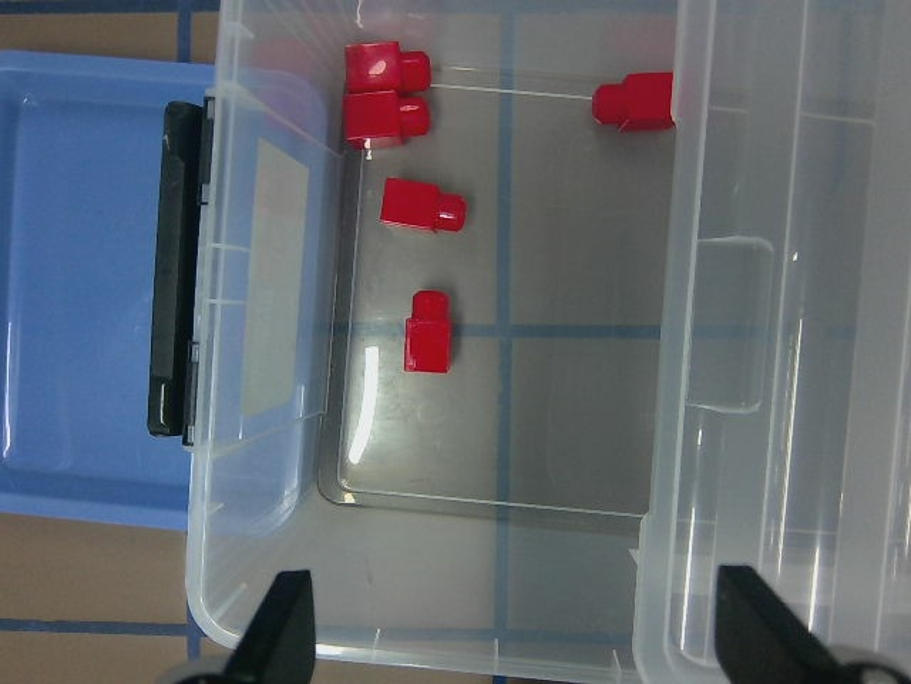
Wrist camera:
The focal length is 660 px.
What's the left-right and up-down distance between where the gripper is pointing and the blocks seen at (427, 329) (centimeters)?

3.7 centimeters to the left, 3.4 centimeters up.

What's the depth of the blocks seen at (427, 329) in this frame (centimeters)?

45.4 centimeters.

